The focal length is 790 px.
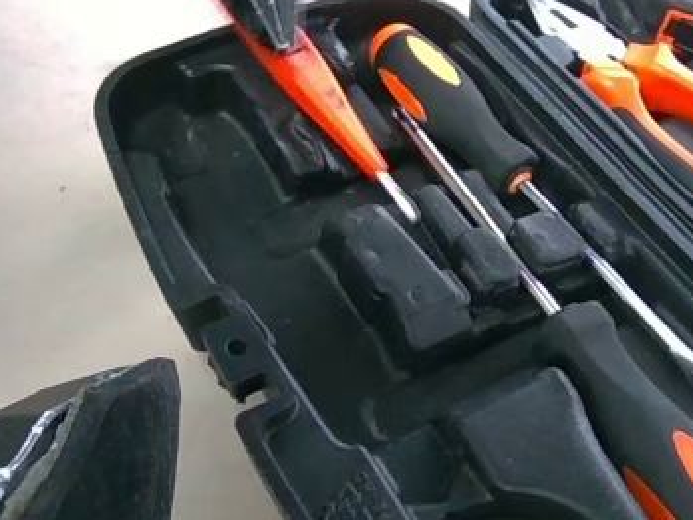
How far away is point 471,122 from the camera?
25.8cm

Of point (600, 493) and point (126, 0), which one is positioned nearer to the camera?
point (600, 493)

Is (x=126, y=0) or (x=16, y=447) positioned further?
(x=126, y=0)

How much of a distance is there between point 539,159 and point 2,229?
17.5 centimetres

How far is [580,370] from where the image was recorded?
207mm

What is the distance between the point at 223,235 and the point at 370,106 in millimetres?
69

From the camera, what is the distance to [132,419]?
8.3 cm

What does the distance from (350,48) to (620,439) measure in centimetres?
16.1

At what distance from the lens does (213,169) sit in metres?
0.25

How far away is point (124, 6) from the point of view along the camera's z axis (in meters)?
0.32

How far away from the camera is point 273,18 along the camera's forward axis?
23.5cm

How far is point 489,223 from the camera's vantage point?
24.0 cm

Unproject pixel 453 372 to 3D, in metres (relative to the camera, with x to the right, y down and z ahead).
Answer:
(0.030, 0.031, 0.216)

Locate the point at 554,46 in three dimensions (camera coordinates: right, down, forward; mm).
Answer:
(74, -76, 281)

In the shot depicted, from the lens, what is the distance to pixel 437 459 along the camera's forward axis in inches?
7.74

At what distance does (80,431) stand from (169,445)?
0.03 meters

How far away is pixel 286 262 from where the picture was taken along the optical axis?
0.23m

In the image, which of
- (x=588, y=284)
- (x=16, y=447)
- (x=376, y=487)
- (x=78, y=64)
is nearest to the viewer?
(x=16, y=447)

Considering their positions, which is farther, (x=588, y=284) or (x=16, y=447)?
(x=588, y=284)

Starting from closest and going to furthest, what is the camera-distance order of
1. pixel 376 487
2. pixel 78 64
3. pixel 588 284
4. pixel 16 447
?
pixel 16 447, pixel 376 487, pixel 588 284, pixel 78 64

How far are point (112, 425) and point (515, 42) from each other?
233 millimetres

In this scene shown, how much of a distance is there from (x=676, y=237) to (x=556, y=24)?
0.10 metres

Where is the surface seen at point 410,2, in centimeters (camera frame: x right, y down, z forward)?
(2.3, -9.1, 28.1)
